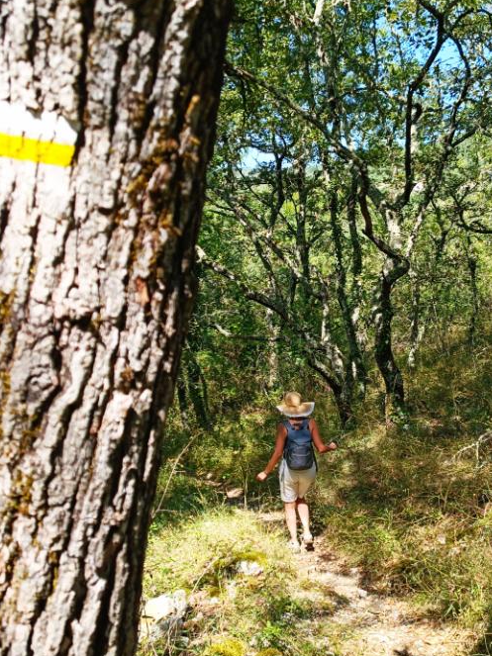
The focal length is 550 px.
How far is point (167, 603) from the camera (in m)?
4.223
